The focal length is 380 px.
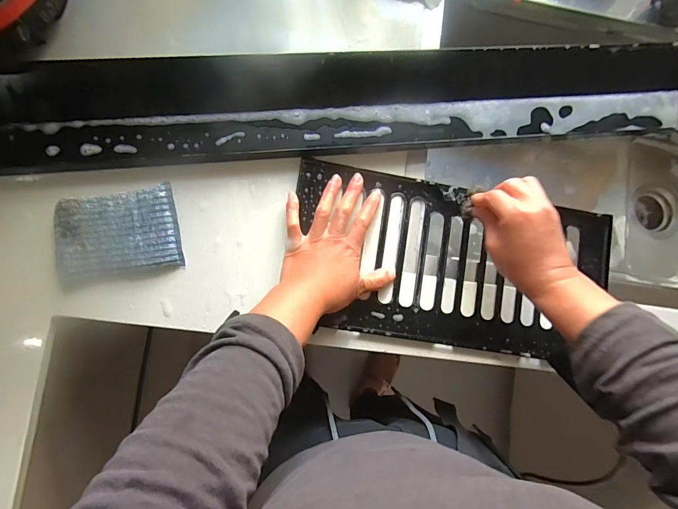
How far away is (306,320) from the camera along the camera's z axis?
32.9cm

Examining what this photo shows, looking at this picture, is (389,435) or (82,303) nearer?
(389,435)

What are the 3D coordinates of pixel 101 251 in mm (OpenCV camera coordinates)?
(-248, -3, 395)

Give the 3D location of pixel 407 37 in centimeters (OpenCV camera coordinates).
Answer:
(8.5, -27.0, 47.2)

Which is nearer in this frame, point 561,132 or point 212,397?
point 212,397

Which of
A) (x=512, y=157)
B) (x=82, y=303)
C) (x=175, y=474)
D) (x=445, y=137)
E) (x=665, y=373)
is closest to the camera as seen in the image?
(x=175, y=474)

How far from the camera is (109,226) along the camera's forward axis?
1.305 feet

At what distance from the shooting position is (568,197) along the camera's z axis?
697mm

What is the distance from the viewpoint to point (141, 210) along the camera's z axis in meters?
0.402

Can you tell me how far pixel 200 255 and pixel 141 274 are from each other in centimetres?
6.4

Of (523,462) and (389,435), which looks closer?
(389,435)

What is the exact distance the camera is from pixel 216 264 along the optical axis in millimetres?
424

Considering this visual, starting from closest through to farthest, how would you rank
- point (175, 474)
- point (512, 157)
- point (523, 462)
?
point (175, 474) < point (512, 157) < point (523, 462)

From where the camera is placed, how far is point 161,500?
18.9 centimetres

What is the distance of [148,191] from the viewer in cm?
40.5

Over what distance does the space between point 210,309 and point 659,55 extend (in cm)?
65.8

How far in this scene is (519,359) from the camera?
451 millimetres

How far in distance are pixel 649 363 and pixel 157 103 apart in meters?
0.525

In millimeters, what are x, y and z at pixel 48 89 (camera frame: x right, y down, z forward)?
(-315, -178, 410)

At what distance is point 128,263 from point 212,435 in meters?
0.247

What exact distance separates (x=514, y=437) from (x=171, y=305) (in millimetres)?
1073

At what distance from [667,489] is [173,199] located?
1.614ft

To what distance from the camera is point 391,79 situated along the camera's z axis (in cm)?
44.6
